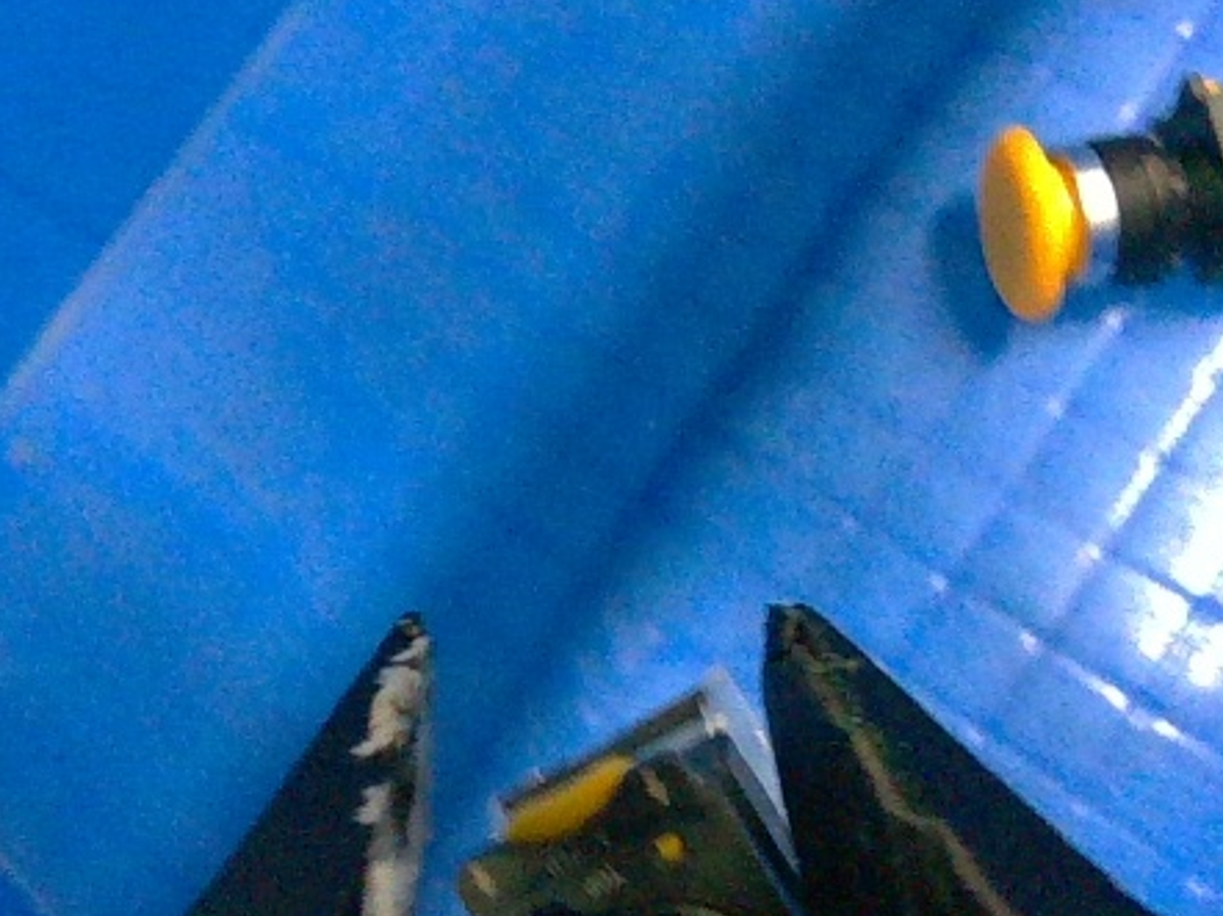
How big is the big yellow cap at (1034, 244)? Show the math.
Physical size ≈ 3.5 cm
Opposite edges: (1034, 139), (1034, 319)
Apparent size = 319 - 139 = 180 px
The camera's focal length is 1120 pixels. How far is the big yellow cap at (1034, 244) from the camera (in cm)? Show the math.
Distance = focal length × physical size / apparent size = 1120 × 3.5 / 180 = 21.8 cm
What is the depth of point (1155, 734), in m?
0.215
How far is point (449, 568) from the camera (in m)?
0.253
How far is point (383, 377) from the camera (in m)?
0.267
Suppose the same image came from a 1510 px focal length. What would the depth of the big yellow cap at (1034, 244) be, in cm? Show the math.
Distance = focal length × physical size / apparent size = 1510 × 3.5 / 180 = 29.4 cm
